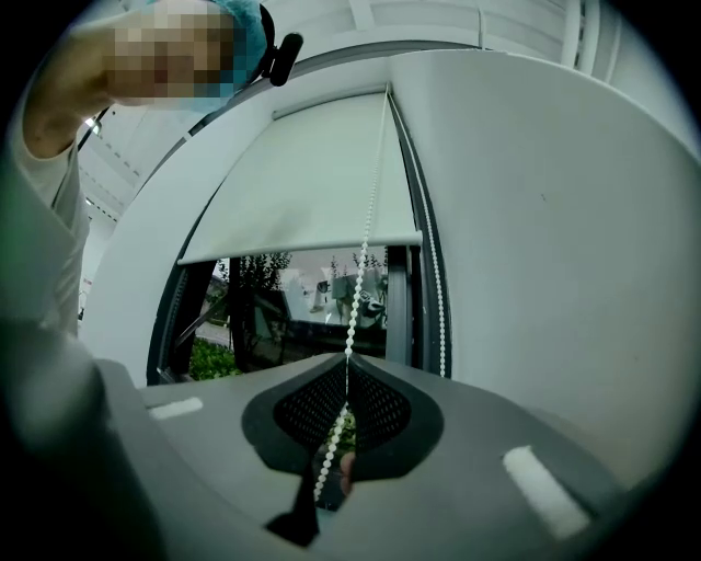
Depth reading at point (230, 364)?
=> The range from the camera to point (230, 364) is 76.1 centimetres.
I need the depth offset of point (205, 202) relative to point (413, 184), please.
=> Depth-wise, point (205, 202) exceeds point (413, 184) by 20.8 centimetres.
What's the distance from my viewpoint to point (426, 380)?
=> Point (426, 380) sits 6.6 centimetres from the camera.
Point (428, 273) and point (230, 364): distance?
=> A string stretched from point (428, 273) to point (230, 364) would measure 109.3 centimetres.
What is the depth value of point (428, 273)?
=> From the viewpoint of this photo, point (428, 273) is 21.7 centimetres away.
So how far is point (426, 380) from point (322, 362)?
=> The direct distance between point (426, 380) and point (322, 362) works out to 5.7 centimetres.
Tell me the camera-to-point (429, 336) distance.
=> The estimated depth of point (429, 336) from the camera is 18.6 centimetres.
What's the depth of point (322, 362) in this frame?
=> Looking through the camera, point (322, 362) is about 8.9 centimetres away.
